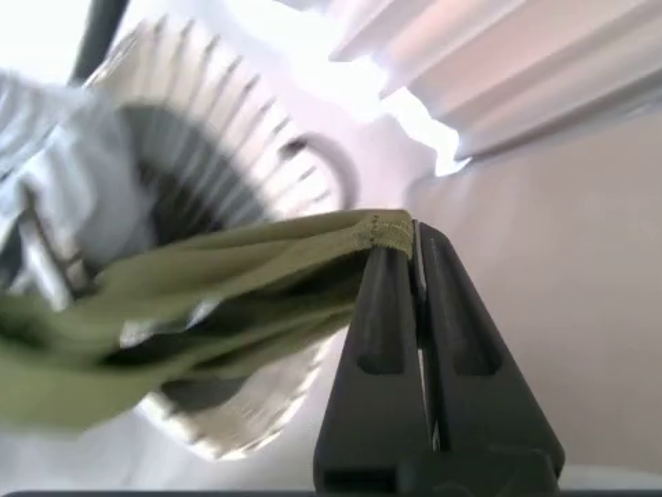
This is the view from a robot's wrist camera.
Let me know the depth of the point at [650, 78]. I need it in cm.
The point at [650, 78] appears at a camera distance of 106.9 centimeters.
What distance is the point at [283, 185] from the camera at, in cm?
The range from the camera to the point at [283, 185] is 67.8 centimeters.
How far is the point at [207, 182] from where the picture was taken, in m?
Measured from the camera, the point at [207, 182] is 0.808 meters away.
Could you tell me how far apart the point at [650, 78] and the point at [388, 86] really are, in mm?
Measured in 3D, the distance from the point at [650, 78] to the point at [388, 86] is 708 millimeters.
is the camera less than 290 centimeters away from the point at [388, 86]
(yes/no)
Yes
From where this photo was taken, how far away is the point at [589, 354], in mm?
From the viewpoint of this photo, the point at [589, 354] is 887 millimeters away.
